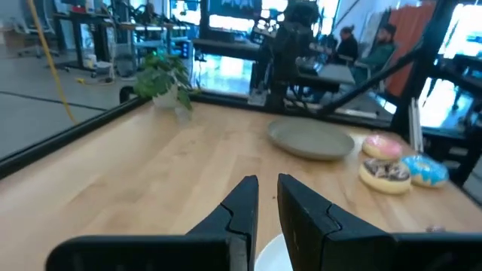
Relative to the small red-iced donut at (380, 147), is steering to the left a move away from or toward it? Away from.
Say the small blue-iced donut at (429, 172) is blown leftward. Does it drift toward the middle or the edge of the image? The middle.
